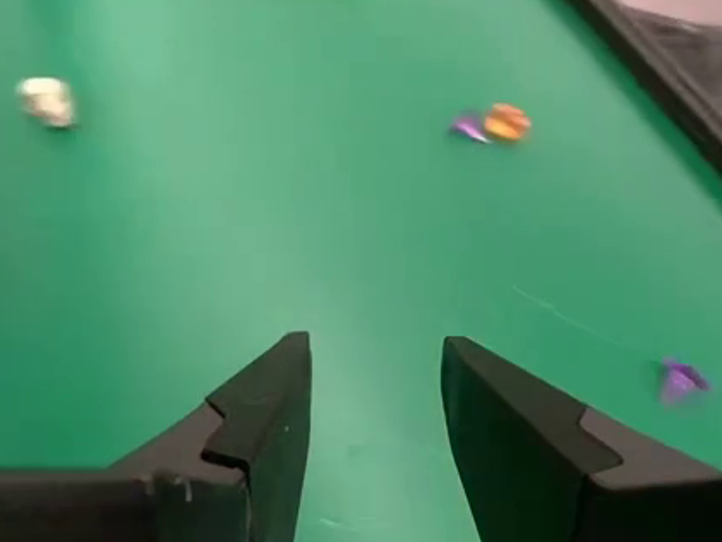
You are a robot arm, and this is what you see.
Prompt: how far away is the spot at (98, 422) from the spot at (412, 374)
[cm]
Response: 15.0

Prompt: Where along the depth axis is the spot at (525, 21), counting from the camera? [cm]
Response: 44.2

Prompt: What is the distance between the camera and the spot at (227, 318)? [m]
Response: 0.282

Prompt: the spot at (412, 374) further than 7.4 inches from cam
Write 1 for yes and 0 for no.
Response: 1

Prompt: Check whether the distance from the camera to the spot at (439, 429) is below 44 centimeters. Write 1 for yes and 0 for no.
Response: 1

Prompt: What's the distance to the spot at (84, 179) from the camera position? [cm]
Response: 30.5

